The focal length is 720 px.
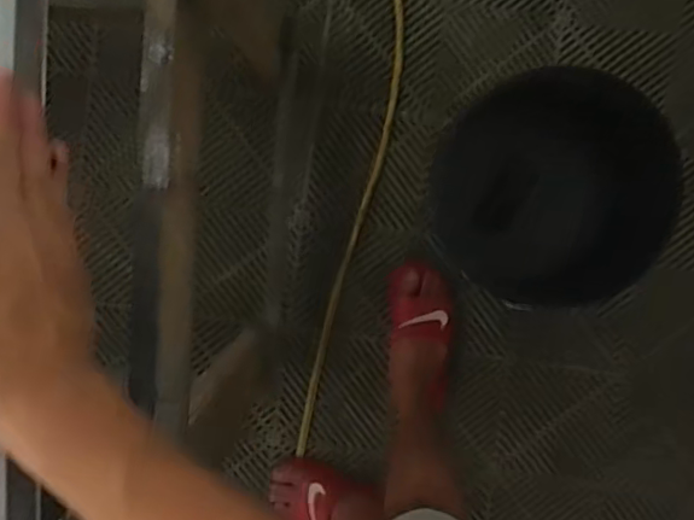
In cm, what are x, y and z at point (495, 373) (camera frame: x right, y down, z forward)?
(25.0, 19.1, 120.4)

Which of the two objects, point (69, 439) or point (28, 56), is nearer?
point (69, 439)

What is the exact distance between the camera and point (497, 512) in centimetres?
119.9

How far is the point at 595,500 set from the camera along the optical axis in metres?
1.15

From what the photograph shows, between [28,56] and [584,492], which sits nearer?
[28,56]

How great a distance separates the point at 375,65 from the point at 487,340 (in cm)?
49.6

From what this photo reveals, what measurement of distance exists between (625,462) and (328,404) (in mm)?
486

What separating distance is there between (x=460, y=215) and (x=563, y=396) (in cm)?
34.8

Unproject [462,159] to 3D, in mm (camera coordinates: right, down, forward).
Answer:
(185, -160, 1140)

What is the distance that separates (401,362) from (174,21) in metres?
0.83

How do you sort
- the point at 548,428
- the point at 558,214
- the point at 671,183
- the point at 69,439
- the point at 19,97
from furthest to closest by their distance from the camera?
the point at 548,428 > the point at 558,214 > the point at 671,183 > the point at 19,97 > the point at 69,439

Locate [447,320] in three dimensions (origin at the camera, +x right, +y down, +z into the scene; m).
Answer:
(0.161, 0.097, 1.147)

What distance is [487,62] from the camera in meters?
1.19

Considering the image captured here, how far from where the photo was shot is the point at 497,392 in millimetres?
1207

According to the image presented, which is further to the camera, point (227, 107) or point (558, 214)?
point (227, 107)

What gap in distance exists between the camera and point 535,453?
3.916 ft

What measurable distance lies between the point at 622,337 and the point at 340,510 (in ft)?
1.81

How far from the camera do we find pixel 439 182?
3.850 ft

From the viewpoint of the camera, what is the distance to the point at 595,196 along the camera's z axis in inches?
40.81

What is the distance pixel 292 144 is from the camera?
3.979ft

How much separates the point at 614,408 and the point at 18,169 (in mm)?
1030

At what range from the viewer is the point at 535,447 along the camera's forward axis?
1.20 m

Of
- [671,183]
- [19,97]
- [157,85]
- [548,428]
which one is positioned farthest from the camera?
[548,428]
